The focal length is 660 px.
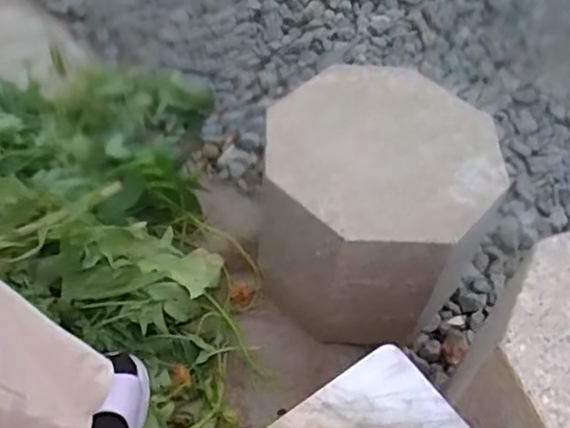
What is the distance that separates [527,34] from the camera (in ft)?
4.679

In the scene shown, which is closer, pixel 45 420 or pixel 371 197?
pixel 45 420

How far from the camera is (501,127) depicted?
1198 millimetres

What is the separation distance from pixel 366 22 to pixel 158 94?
1.628ft

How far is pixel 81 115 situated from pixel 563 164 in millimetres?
822

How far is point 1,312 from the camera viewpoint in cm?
49.7

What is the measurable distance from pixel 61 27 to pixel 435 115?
0.884m

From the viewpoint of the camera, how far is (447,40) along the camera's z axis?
1386 mm

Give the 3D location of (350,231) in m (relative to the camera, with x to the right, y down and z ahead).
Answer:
(0.071, 0.019, 0.721)

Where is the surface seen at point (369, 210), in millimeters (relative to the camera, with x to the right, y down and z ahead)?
(95, -4, 740)

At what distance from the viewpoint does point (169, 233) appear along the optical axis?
3.059ft

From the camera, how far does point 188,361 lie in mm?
873

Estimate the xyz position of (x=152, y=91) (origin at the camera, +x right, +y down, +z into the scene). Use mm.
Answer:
(-238, -219, 1191)

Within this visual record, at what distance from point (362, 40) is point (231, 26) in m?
0.270

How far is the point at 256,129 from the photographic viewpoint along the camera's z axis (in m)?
1.173

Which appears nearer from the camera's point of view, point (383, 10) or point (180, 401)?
point (180, 401)

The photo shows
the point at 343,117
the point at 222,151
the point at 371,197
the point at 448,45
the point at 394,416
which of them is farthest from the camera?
the point at 448,45

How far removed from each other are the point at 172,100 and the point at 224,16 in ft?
0.939

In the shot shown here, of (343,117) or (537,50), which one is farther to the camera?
(537,50)

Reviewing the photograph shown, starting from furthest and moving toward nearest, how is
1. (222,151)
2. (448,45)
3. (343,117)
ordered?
(448,45) → (222,151) → (343,117)

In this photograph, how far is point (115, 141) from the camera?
98.7cm

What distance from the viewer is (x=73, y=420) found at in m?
0.613

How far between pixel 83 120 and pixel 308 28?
1.764ft
